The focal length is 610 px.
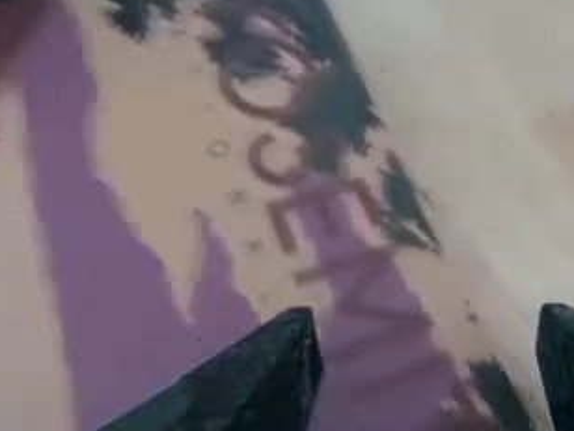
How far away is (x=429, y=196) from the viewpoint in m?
0.132

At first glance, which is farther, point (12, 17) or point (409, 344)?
point (12, 17)

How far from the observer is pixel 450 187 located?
0.435 feet

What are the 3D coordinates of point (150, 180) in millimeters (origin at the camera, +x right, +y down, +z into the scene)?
(-27, -7, 129)

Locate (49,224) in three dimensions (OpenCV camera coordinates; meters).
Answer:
(-0.045, 0.002, 0.124)

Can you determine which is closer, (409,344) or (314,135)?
(409,344)

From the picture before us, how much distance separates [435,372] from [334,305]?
23mm

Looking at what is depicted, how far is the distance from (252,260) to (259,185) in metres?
0.017

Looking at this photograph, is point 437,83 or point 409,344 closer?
point 409,344

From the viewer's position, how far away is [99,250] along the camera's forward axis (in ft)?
0.396

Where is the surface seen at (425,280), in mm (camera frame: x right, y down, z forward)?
(28, 13, 117)

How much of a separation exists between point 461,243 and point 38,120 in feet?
0.305

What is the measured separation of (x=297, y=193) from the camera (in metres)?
0.127

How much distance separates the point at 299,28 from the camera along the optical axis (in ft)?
0.496

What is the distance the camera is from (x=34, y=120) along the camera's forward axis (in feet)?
0.448

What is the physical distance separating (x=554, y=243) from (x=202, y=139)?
0.079m

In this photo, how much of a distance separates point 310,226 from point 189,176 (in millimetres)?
27

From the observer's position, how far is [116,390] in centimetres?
10.9

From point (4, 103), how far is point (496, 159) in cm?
10.8

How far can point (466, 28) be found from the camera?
154 mm

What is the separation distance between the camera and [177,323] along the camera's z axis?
0.114 metres
